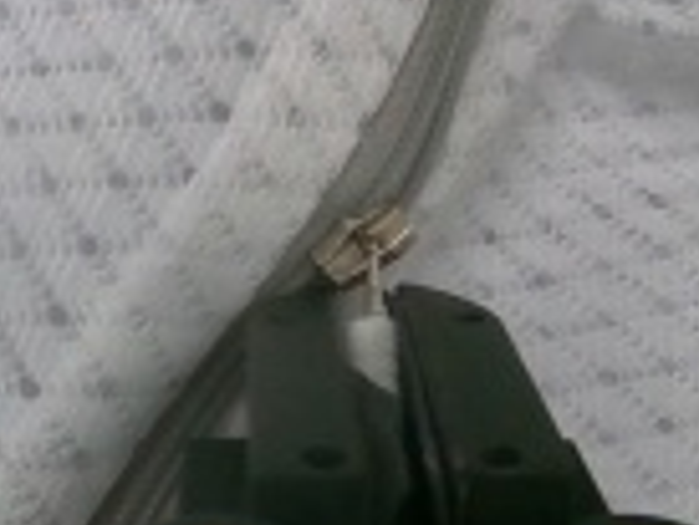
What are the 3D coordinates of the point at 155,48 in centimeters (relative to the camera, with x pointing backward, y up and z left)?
(-11.1, 2.1, 2.0)

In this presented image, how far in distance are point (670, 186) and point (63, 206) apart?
0.314 feet

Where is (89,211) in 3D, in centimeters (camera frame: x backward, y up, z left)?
(-9.9, 0.5, 2.4)

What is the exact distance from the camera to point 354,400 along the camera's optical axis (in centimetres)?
8.6

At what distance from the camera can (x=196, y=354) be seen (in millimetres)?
95

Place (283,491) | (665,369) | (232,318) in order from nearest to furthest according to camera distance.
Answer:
(283,491), (232,318), (665,369)

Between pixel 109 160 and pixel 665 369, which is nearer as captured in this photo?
pixel 109 160

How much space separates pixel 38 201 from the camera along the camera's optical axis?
0.101 m

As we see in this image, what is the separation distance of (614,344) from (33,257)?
0.262 feet

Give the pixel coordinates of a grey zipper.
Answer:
(441,84)

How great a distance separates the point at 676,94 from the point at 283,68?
0.083 meters

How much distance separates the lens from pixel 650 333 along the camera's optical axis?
15.0 cm

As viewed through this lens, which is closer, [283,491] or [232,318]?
[283,491]

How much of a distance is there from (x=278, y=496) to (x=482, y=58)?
0.080 m

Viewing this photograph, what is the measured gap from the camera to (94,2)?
11.3 cm

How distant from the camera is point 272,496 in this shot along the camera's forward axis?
74 mm

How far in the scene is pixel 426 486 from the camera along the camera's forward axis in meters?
0.078

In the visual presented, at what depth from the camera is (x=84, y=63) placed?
107 millimetres
